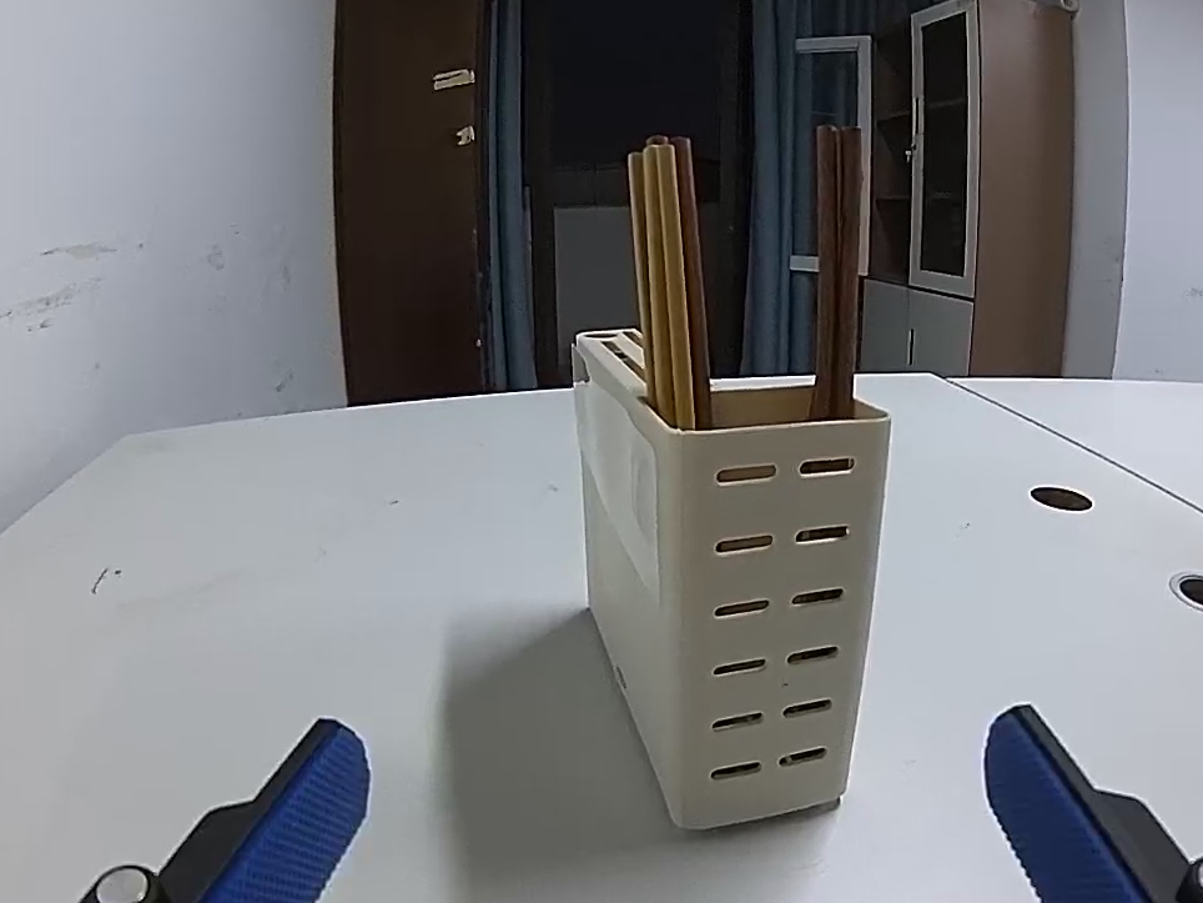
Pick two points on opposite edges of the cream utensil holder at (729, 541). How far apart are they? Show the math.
Physical size ≈ 16.7 cm
Opposite edges: (732, 387), (732, 823)
Size in the image = 823 - 387 = 436 px
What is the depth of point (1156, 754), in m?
0.31
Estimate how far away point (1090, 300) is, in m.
2.18
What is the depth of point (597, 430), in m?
0.35
